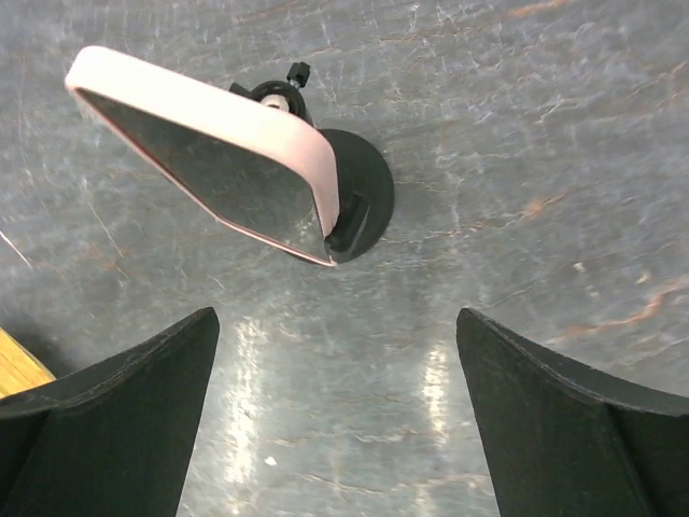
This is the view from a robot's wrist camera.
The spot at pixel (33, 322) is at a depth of 37cm.
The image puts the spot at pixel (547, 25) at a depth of 35cm.
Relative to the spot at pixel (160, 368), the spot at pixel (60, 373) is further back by 26cm.
